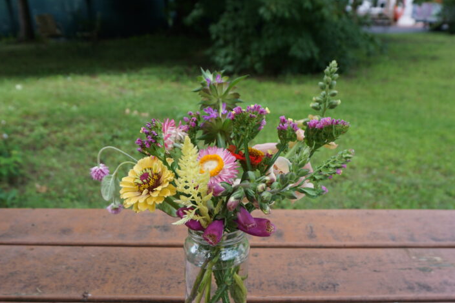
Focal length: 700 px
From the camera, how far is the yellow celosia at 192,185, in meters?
0.73 m.
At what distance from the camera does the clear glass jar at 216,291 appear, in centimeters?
81 cm.
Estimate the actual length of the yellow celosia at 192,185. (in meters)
0.10 m.
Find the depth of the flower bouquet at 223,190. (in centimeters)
75 cm.
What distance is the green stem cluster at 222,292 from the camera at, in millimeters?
812 mm.
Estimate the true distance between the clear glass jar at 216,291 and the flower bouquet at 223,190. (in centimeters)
14 cm.
